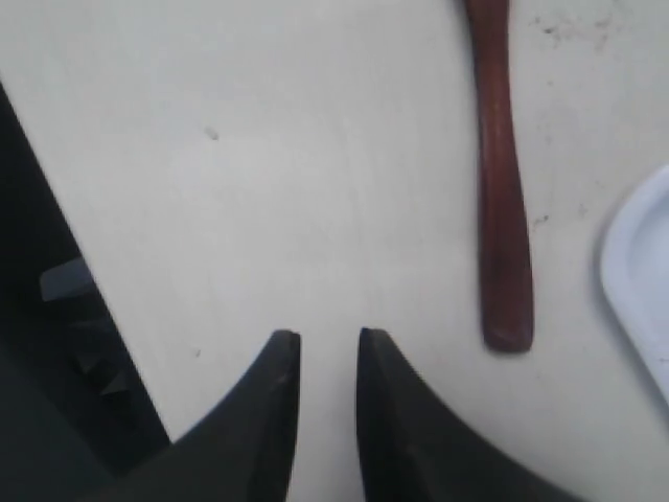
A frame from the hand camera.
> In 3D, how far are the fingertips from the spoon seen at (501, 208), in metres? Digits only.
0.063
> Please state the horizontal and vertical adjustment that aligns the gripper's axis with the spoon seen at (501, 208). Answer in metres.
right 0.047 / up 0.028
